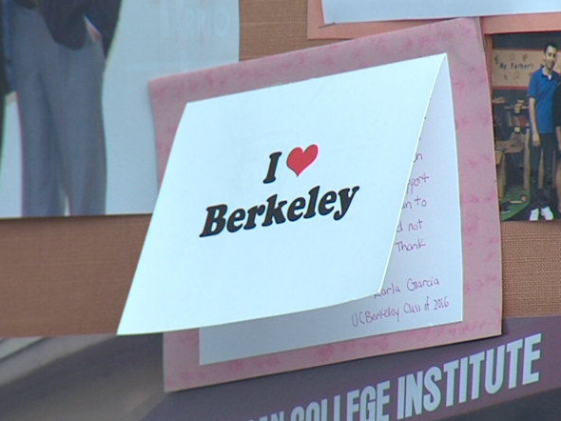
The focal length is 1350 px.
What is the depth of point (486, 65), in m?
0.639
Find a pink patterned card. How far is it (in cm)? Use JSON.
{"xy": [469, 168], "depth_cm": 63.7}
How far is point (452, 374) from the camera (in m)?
0.634
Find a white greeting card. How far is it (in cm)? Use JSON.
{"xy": [280, 198], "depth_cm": 63.1}
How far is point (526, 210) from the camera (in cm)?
63.8
